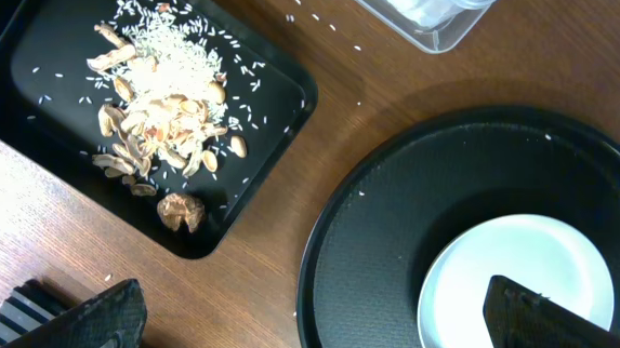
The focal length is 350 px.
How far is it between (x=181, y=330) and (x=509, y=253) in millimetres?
328

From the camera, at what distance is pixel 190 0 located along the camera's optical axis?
30.4cm

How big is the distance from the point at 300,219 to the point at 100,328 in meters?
0.259

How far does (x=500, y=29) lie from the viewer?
0.314 m

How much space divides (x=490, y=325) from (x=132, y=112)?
1.046 feet

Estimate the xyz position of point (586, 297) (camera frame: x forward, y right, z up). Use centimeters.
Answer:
(34.1, 27.7, -12.4)

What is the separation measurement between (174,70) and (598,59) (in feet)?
1.277

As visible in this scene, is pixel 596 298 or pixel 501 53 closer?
pixel 501 53

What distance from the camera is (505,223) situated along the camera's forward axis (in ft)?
1.080

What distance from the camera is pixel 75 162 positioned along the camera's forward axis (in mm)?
317

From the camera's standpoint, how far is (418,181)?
327mm

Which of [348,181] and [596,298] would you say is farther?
[596,298]

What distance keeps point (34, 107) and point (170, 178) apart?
135mm

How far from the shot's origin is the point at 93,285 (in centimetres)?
33.9

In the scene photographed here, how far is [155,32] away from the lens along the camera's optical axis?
0.309 m

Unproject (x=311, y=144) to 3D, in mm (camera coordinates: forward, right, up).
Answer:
(325, 1, 27)

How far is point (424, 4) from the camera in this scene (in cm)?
29.2

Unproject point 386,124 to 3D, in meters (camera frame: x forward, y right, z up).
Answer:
(0.324, 0.071, 0.046)

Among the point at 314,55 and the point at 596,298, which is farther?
the point at 596,298

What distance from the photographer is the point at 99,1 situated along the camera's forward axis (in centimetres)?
30.7

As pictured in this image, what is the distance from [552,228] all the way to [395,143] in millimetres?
178
